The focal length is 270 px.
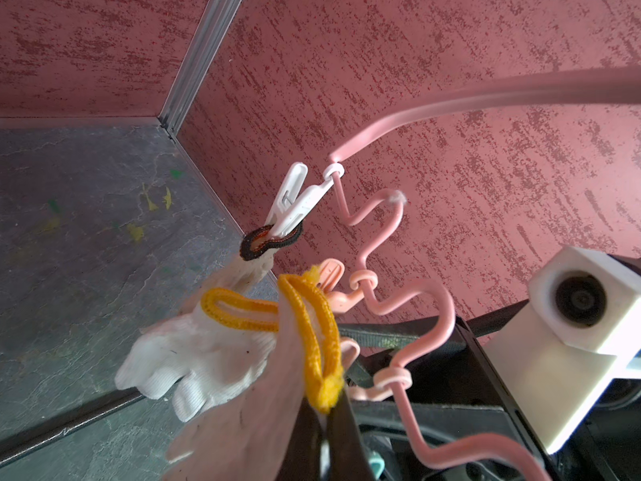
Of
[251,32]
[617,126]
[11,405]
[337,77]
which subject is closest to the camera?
[11,405]

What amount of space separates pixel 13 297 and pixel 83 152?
0.804 feet

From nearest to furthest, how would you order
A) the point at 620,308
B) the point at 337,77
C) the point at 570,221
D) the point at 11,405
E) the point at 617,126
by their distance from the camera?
the point at 620,308
the point at 11,405
the point at 617,126
the point at 570,221
the point at 337,77

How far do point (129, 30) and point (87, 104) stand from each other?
0.494ft

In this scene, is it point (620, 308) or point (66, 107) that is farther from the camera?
point (66, 107)

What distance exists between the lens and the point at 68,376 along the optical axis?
0.329m

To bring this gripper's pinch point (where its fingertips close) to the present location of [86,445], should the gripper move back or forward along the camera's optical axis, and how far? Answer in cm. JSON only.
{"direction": "forward", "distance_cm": 21.7}

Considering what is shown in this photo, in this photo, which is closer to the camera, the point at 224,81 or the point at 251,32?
the point at 251,32

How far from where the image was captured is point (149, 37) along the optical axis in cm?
46.4

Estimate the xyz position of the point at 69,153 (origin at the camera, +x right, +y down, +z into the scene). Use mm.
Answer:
(-409, -133, 444)

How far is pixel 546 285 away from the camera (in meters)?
0.120

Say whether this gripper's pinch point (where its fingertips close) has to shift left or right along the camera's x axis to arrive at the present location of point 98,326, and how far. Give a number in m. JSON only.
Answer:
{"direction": "left", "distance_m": 0.301}

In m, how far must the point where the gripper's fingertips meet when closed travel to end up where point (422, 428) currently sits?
0.040

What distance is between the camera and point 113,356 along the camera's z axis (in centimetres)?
36.6

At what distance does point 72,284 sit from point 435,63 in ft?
1.917

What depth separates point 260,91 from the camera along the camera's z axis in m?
0.531

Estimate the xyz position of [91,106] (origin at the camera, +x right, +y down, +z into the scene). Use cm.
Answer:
(-41.6, -22.9, 49.4)

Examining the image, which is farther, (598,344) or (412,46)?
(412,46)

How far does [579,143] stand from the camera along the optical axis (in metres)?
0.349

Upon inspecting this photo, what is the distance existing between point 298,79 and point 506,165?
0.369 m

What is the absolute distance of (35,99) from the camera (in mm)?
421

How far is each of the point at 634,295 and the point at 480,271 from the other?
0.405m

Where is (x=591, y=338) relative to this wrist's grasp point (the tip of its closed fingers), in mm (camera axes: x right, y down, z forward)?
(101, -15, 5)

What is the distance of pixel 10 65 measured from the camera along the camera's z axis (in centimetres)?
36.7

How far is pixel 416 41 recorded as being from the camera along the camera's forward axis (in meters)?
0.390

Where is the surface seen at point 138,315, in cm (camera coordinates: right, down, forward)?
(-27.1, 10.4, 40.6)

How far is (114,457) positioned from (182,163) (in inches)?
18.95
